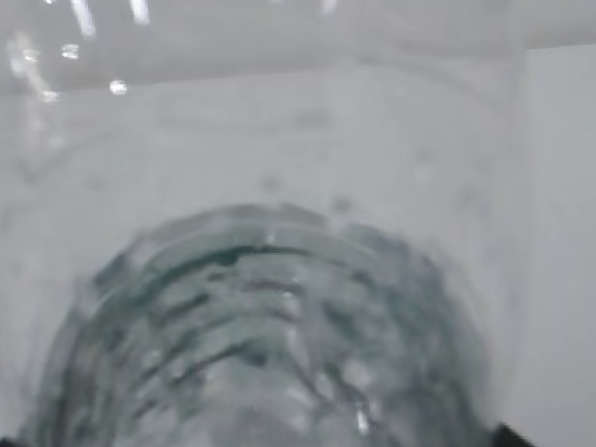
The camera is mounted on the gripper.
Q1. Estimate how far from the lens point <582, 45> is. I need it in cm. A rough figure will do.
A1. That's 36 centimetres.

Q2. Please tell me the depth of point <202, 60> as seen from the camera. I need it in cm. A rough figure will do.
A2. 36 centimetres, roughly.

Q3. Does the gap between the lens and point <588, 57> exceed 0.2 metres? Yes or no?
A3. Yes.

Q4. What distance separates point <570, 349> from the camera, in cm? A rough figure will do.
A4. Close to 19 centimetres.

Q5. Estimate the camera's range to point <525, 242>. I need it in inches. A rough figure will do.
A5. Close to 9 inches.

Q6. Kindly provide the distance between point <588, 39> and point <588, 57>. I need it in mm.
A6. approx 39 millimetres

